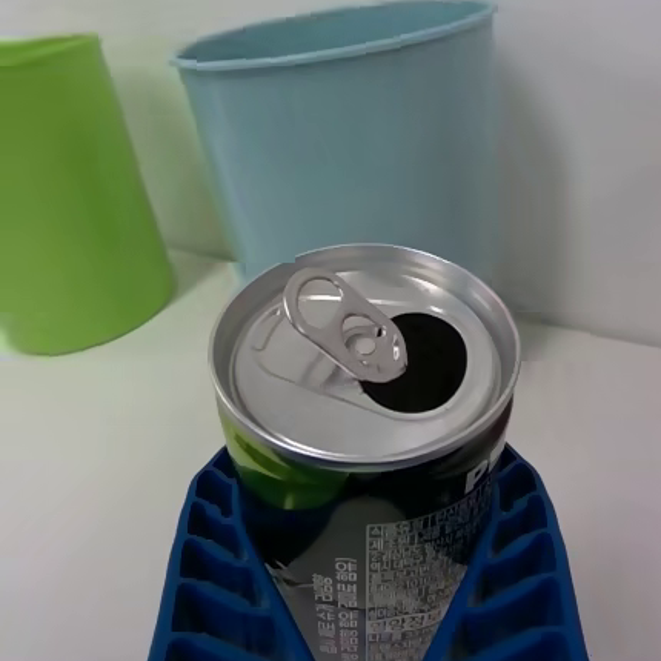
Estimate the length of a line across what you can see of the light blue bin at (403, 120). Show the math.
True span ≈ 13.9 cm
Edge pixels: (203, 139), (492, 139)
Span in pixels = 492 - 203 = 289 px
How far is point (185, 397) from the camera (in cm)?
41.3
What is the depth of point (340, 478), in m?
0.097
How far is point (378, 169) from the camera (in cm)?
26.3
